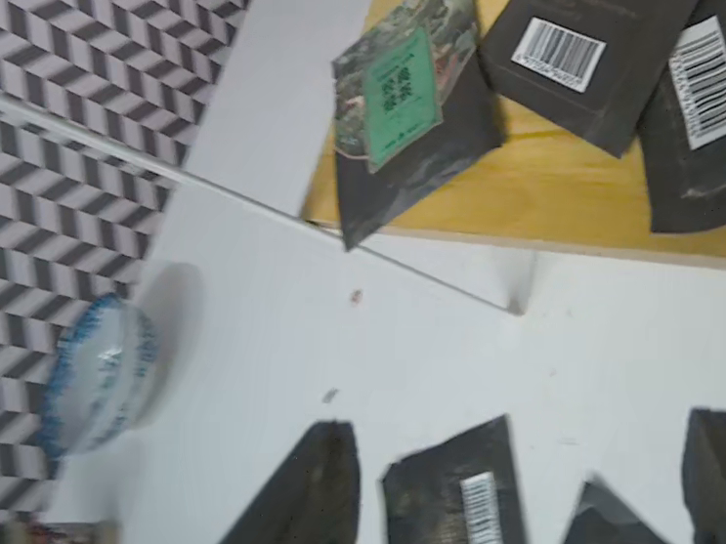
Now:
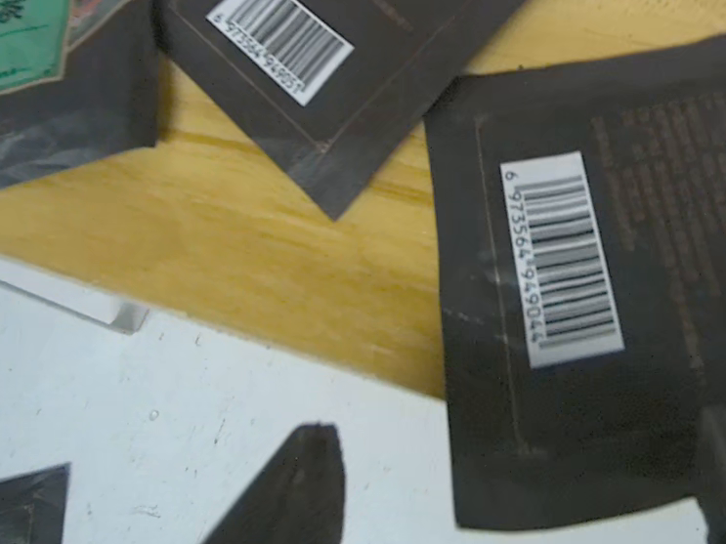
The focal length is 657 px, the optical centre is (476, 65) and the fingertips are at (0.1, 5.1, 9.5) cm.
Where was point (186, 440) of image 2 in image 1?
[580, 388]
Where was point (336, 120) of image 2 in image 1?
[605, 94]
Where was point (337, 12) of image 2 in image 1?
[590, 25]
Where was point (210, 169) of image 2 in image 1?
[537, 152]
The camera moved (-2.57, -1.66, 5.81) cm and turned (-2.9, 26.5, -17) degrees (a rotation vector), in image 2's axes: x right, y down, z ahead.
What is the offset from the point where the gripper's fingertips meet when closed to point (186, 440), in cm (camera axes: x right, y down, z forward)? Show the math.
Same point in image 1: (580, 388)
Lens distortion: small
With the camera's turn undone = (580, 388) rotated by (2.9, -26.5, 17) degrees = (173, 338)
Parallax in y = 338 - 440 = -102 px
Pixels from centre = 338 - 65 = 273 px
Depth = (focal length * move down - pixels from centre * move ahead) / parallax = (657 * (-1.66) - 273 * 5.81) / (-102) = (-1090.62 - 1586.13) / (-102) = -2676.75 / (-102) = 26.2 cm
Right of the camera: about -11.8 cm
Down from the camera: about 14.0 cm
From the fingertips = (right, down, depth) - fingertips = (-11.8, 14.0, 26.2) - (0.1, 5.1, 9.5) = (-11.9, 8.9, 16.7) cm
Between the fingers? no
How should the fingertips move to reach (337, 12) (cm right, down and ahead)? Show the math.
Same point in image 1: (590, 25)
Lens distortion: small
With the camera's turn undone = (590, 25) rotated by (2.9, -26.5, 17) degrees = (296, -20)
Parallax in x = 296 - 337 = -41 px
Pixels from centre = 296 - 476 = -180 px
Depth = (focal length * move right - pixels from centre * move ahead) / parallax = (657 * (-2.57) - (-180) * 5.81) / (-41) = (-1688.49 - (-1045.8)) / (-41) = -642.69 / (-41) = 15.7 cm
Right of the camera = (x - centre x) * depth / focal length = (337 - 476) * 15.7 / 657 = -3.3 cm
Down from the camera = (y - centre y) * depth / focal length = (12 - 65) * 15.7 / 657 = -1.3 cm
From the fingertips = (right, down, depth) - fingertips = (-3.3, -1.3, 15.7) - (0.1, 5.1, 9.5) = (-3.4, -6.4, 6.2) cm
Between the fingers? no
